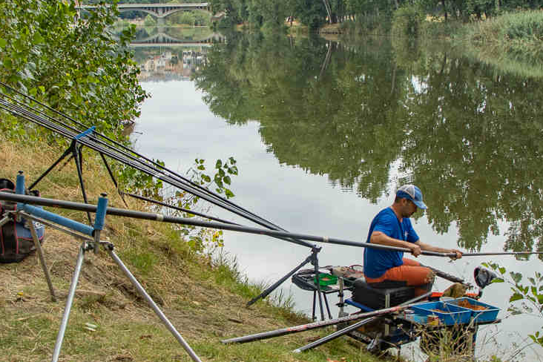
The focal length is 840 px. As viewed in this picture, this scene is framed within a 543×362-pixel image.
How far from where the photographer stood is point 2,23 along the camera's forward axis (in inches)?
443

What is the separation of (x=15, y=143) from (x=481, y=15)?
5081cm

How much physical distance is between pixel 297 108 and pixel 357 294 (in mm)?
16535

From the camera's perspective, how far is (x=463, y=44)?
52924mm

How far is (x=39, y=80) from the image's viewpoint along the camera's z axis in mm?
11312

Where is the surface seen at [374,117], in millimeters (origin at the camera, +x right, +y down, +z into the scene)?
(2617, -1602, 21235)

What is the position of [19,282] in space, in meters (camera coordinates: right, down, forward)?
(-1.78, 0.72, 6.01)

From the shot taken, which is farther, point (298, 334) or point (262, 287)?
point (262, 287)

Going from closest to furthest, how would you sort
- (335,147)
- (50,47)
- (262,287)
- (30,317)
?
(30,317) → (262,287) → (50,47) → (335,147)

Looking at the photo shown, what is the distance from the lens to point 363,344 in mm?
7120

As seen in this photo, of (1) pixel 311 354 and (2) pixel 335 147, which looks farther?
(2) pixel 335 147

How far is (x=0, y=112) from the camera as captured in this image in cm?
1037

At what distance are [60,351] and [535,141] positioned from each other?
1418cm

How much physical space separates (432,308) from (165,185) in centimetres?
668

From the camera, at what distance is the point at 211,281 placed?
8.70 meters

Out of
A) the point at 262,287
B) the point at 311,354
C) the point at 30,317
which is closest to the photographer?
the point at 30,317

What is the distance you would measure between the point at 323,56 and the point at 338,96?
812 inches

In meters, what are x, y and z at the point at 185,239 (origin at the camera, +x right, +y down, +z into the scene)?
(-1.03, 0.71, 10.17)

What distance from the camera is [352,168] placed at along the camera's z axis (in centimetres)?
1509

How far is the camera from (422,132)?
18.6 m

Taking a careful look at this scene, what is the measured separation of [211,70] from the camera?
40403 millimetres

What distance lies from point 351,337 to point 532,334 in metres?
2.42

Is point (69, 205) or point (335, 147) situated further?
point (335, 147)
